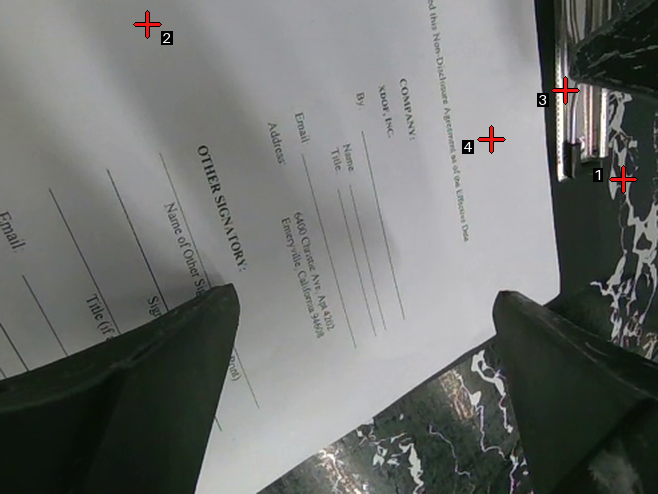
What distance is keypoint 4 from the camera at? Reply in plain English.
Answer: The camera sees keypoint 4 at a depth of 195 millimetres.
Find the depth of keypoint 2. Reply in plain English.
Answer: The camera is separated from keypoint 2 by 127 millimetres.
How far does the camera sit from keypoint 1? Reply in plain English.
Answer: The distance between the camera and keypoint 1 comes out to 251 millimetres.
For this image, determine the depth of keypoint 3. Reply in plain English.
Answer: Measured from the camera, keypoint 3 is 208 millimetres away.
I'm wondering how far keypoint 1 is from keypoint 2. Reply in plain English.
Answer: distance from keypoint 2 to keypoint 1 is roughly 230 millimetres
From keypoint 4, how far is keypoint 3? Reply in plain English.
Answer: The distance of keypoint 4 from keypoint 3 is about 45 millimetres.
